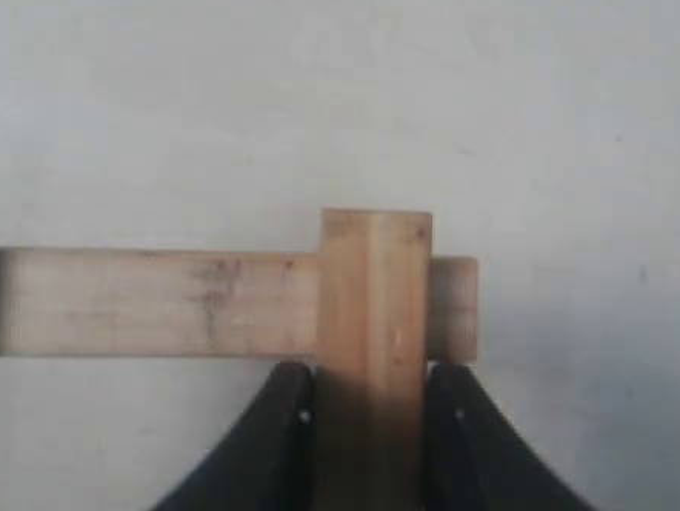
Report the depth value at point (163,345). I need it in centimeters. 11.0 cm
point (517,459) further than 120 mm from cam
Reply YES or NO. NO
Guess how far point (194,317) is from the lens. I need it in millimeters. 110 mm
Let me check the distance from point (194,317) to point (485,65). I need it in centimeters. 12.2 cm
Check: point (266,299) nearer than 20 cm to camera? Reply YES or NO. YES
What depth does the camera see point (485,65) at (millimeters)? 199 mm
